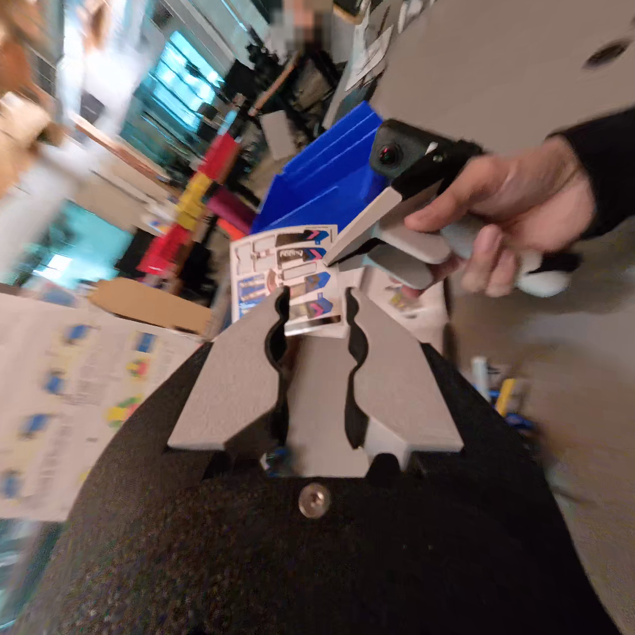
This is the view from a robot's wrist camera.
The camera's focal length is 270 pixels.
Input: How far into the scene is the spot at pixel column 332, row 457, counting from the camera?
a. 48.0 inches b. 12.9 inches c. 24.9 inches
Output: b.
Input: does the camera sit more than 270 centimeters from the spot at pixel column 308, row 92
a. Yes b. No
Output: a.
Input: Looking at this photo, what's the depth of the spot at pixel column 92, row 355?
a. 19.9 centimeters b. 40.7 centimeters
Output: b.
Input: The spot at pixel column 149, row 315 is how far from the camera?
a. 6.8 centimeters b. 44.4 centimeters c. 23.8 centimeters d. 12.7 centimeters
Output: b.
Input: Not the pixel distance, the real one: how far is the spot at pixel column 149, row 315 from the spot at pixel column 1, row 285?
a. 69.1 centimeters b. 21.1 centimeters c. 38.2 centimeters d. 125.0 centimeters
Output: b.
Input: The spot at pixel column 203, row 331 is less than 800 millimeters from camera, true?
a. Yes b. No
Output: a.
